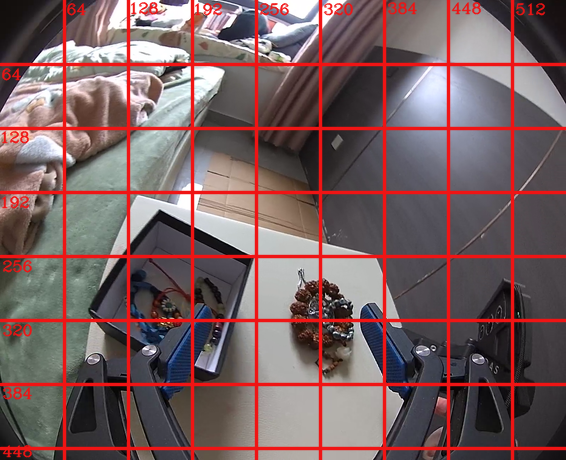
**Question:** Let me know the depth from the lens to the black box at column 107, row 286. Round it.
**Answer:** 0.12 metres

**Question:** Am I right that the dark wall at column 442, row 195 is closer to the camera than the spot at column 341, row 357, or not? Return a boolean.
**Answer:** false

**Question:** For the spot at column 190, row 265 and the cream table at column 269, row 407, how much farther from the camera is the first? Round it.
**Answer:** 0.05 metres

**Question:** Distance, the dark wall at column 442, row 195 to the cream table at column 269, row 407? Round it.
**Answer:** 0.79 metres

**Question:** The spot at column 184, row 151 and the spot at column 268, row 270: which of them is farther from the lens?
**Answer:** the spot at column 184, row 151

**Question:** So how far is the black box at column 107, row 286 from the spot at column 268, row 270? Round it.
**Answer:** 0.20 metres

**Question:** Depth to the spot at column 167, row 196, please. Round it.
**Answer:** 0.62 metres

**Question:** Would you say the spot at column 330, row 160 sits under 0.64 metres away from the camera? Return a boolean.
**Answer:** false

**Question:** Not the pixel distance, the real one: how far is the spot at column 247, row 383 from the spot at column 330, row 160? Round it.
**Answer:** 1.34 metres

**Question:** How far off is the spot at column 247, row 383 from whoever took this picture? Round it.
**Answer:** 0.18 metres

